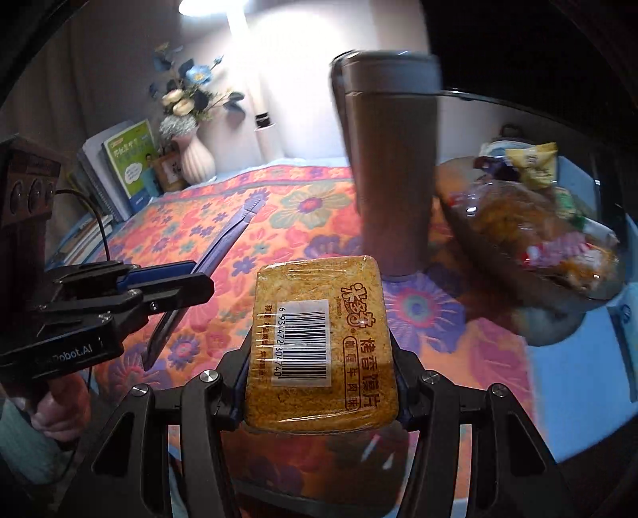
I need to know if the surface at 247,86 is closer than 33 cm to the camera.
No
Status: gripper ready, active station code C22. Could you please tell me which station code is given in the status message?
The active station code is C22.
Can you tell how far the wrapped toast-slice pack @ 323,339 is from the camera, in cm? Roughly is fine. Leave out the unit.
9
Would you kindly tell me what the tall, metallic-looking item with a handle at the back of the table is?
It looks like a tall flask or insulated jug with a handle.
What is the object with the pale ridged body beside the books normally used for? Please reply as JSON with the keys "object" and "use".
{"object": "vase", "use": "holding and displaying flowers"}
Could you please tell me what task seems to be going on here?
Items on a table, including a wrapped snack pack and a slim purple stick, seem to be getting picked up with grippers.
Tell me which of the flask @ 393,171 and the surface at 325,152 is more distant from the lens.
surface at 325,152
